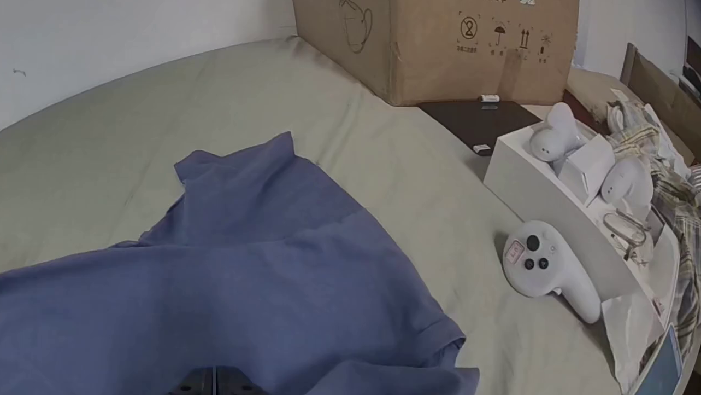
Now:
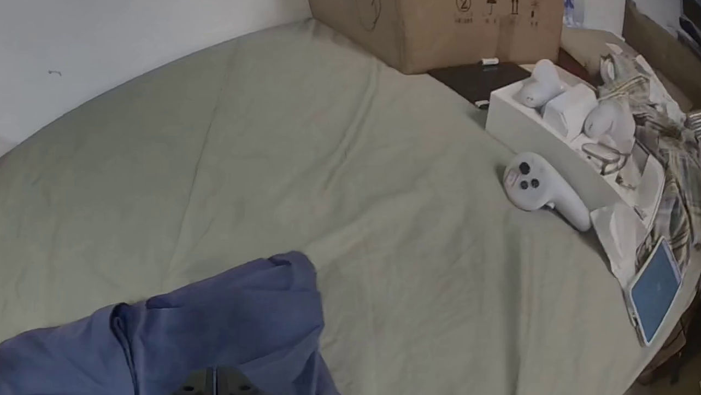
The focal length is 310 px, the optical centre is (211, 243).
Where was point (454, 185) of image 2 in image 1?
[442, 253]
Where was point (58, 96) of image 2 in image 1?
[22, 97]
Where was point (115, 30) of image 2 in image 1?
[85, 31]
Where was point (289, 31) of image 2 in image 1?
[269, 48]
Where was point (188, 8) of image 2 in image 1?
[165, 14]
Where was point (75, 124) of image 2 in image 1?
[31, 130]
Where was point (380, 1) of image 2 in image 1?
[372, 19]
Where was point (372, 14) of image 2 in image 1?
[361, 33]
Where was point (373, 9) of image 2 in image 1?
[363, 28]
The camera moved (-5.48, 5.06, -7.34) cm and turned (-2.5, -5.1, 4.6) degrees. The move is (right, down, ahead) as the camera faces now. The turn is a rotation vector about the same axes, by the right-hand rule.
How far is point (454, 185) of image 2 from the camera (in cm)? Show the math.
In image 1: (442, 253)
Lens distortion: too large to triangulate
Estimated depth ≈ 29.0 cm
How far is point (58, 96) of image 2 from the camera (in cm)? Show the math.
In image 1: (22, 97)
Lens distortion: too large to triangulate
Estimated depth ≈ 101.9 cm
